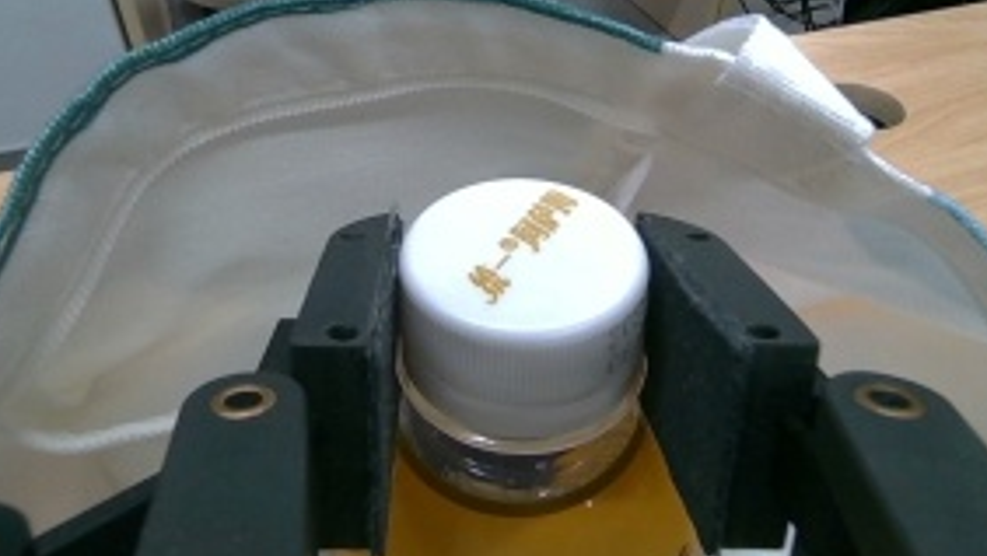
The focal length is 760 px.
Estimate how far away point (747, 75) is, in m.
0.098
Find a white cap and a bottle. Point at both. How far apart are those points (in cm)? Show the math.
White cap: pixel (526, 319), depth ≈ 7.8 cm
Bottle: pixel (544, 547), depth ≈ 8.3 cm
Difference across the image ≈ 2.6 cm
Depth difference = 8.3 − 7.8 = 0.5 cm
Straight-line distance = √(difference across the image² + depth difference²) = √(2.6² + 0.5²) = 2.6 cm
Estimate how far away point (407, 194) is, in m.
0.170
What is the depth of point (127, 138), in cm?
12.0
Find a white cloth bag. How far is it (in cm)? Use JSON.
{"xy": [330, 103], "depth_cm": 13.9}
